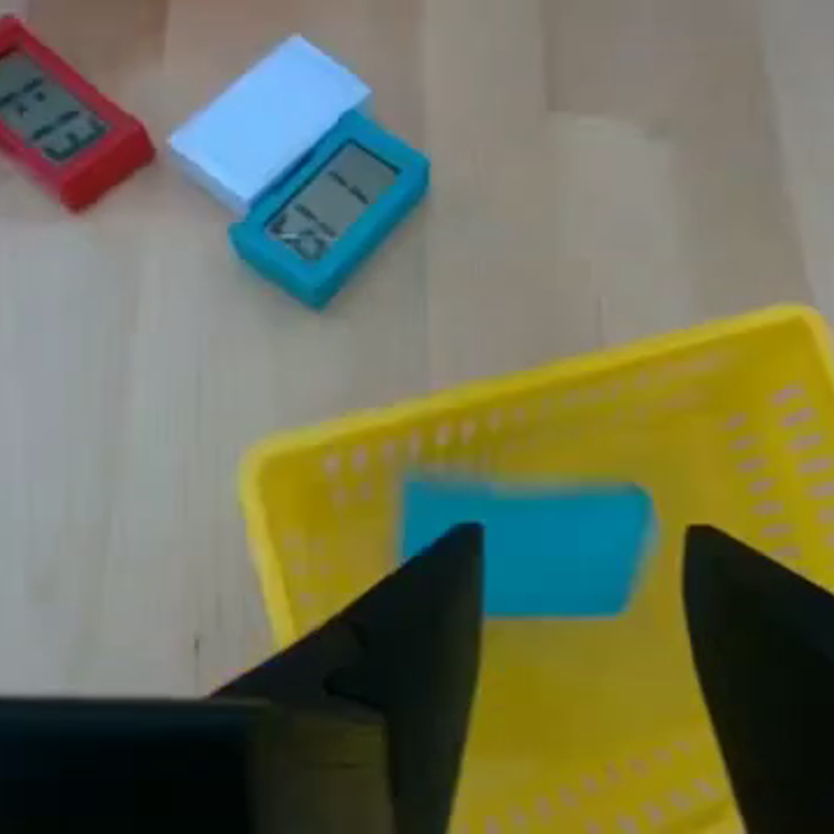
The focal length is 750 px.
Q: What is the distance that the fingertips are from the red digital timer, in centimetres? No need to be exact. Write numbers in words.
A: twenty-five centimetres
